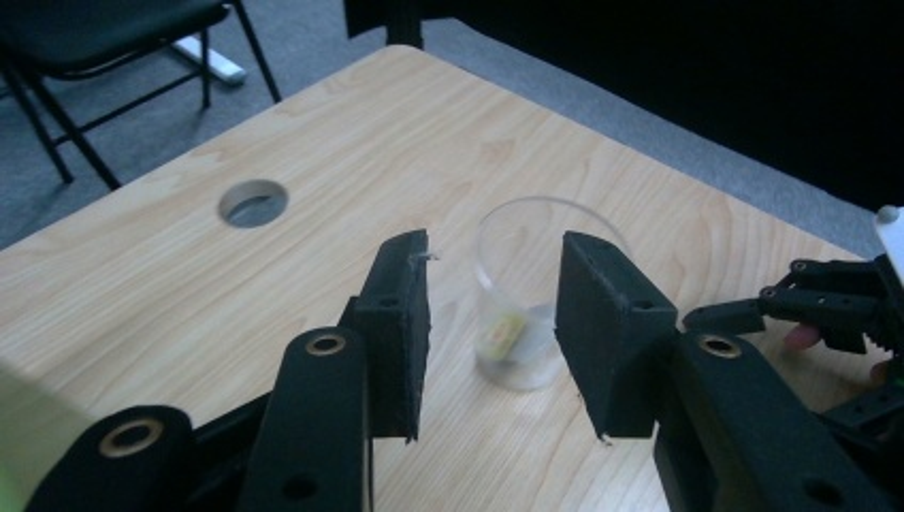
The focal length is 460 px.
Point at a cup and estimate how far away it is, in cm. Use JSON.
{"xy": [523, 229], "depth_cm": 23.3}
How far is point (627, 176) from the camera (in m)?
0.379
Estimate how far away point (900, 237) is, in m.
0.179
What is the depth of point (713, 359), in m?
0.068
